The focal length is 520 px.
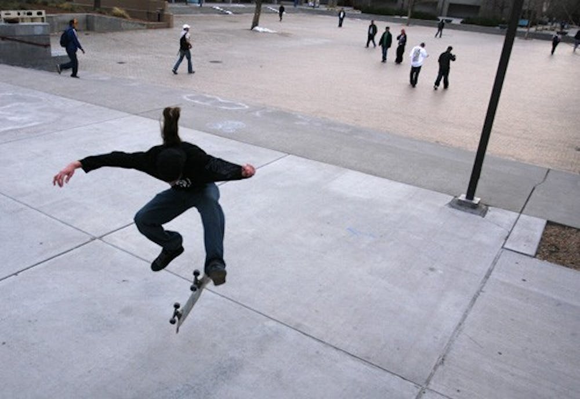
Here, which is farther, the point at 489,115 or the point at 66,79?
the point at 66,79

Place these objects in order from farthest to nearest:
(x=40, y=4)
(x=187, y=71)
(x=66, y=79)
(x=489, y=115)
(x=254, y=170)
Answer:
(x=40, y=4) > (x=187, y=71) > (x=66, y=79) > (x=489, y=115) > (x=254, y=170)

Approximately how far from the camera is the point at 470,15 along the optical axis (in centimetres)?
7081

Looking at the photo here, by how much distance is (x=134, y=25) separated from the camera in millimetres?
29250

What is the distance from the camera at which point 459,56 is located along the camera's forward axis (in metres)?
30.4

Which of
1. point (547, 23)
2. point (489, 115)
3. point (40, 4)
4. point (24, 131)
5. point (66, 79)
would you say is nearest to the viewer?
point (489, 115)

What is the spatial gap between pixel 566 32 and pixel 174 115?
2474 inches

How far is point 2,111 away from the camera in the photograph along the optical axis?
33.1ft

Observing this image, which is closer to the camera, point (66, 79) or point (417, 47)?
point (66, 79)

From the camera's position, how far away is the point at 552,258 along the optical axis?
6.00 metres

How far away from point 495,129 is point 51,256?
1134 centimetres

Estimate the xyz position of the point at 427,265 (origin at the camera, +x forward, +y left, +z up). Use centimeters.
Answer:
(553, -147, -71)

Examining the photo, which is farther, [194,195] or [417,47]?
[417,47]

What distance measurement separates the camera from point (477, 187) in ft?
25.5

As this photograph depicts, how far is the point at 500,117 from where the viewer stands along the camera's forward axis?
48.5 feet

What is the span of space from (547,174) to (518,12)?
3785 millimetres

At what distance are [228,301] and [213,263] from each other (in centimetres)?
114

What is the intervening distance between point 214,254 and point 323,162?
5150mm

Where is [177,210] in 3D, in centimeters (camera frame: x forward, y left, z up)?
(390, 85, -9)

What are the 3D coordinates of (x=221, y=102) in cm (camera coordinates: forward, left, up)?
(1241, 165, 234)

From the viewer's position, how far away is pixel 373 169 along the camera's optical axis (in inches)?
332

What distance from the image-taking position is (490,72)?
2416 cm

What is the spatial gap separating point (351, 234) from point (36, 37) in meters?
13.6
